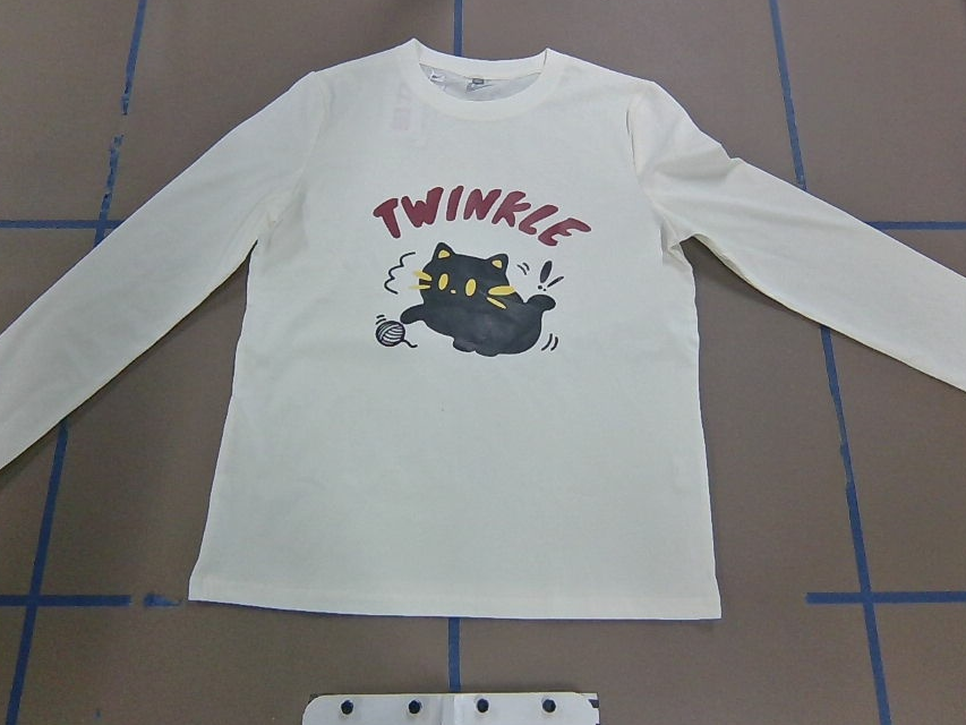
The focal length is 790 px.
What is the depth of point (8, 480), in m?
0.791
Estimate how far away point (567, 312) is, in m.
0.857
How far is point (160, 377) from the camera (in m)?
0.828
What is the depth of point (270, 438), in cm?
80.4
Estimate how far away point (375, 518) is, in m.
0.782
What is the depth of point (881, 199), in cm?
91.8
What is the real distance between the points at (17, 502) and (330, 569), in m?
0.320
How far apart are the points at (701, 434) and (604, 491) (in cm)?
11.7
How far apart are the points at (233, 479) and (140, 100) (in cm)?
47.7
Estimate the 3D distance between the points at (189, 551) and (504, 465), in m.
0.317
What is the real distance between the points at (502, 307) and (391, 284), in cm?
12.4
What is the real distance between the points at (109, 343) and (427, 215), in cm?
36.7
